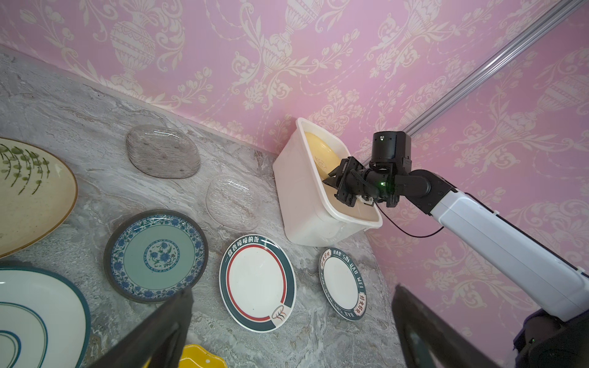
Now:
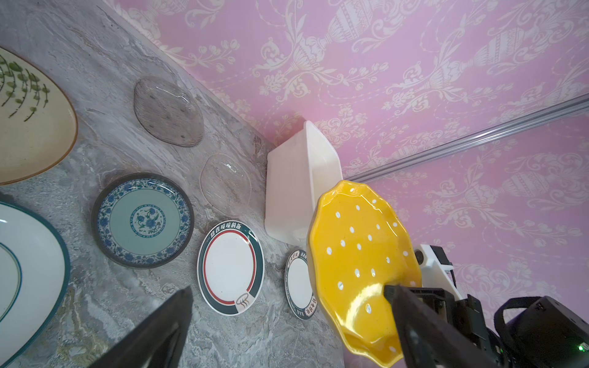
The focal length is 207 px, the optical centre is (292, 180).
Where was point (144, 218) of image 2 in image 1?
[157, 254]
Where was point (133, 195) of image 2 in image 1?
[143, 234]
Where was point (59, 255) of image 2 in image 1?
[79, 306]
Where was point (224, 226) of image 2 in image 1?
[240, 243]
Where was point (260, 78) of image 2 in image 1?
[241, 94]
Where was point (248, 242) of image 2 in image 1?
[270, 252]
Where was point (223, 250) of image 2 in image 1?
[245, 267]
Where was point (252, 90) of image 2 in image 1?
[238, 109]
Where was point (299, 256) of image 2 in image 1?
[332, 254]
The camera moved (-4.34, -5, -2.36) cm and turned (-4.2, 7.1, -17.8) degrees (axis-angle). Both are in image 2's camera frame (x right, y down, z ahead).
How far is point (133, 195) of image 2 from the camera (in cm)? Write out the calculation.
Same point in image 1: (143, 234)
Lens distortion: small
With the camera's turn undone = (143, 234) rotated by (4.2, -7.1, 17.8) degrees = (93, 166)
Parallax in x = 93 − 133 = -40 px
Pixels from centre = 93 − 292 = -199 px
Depth = (focal length × move right − pixels from centre × move ahead) ÷ parallax = (207 × (-4.34) − (-199) × (-2.36)) ÷ (-40) = (-898.38 − 469.64) ÷ (-40) = -1368.02 ÷ (-40) = 34.2 cm
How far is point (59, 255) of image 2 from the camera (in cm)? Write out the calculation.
Same point in image 1: (79, 306)
Lens distortion: small, but non-square pixels can throw off triangulation
Depth ≈ 25.3 cm
